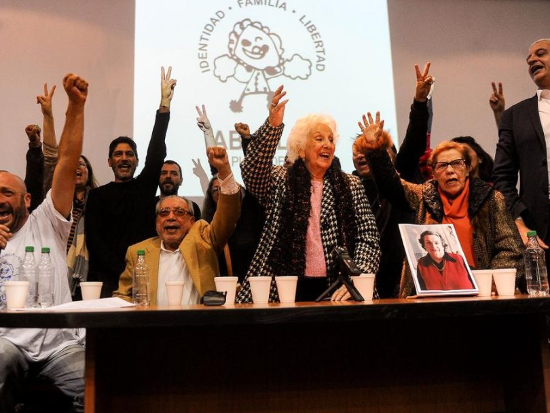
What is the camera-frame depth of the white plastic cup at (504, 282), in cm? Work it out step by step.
Edges: (504, 268), (504, 296)
Actual size across the view ≈ 9.0 cm
Size in pixels = 296 - 268 = 28 px
Focal length ≈ 610 px
Distance from the camera = focal length * actual size / size in pixels = 610 * 9.0 / 28 = 196.1 cm
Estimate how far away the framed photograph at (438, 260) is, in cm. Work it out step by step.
Edges: (399, 225), (478, 293)
Actual size across the view ≈ 35.6 cm
Size in pixels = sqrt((478 - 399)^2 + (293 - 225)^2) = 104 px
Distance from the camera = focal length * actual size / size in pixels = 610 * 35.6 / 104 = 208.8 cm
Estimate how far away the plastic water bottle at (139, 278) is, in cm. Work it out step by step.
Edges: (140, 249), (140, 306)
Actual size across the view ≈ 22.3 cm
Size in pixels = 306 - 249 = 57 px
Distance from the camera = focal length * actual size / size in pixels = 610 * 22.3 / 57 = 238.6 cm
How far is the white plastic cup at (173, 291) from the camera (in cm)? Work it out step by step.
Edges: (174, 281), (174, 305)
Actual size across the view ≈ 8.3 cm
Size in pixels = 305 - 281 = 24 px
Distance from the camera = focal length * actual size / size in pixels = 610 * 8.3 / 24 = 211.0 cm
